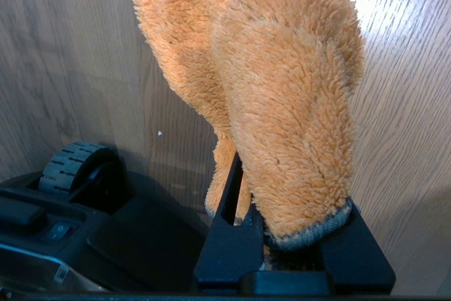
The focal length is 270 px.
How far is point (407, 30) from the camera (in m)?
0.351
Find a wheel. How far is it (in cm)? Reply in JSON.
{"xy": [73, 163], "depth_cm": 41.0}
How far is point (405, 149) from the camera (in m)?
0.429
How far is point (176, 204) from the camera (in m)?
0.549
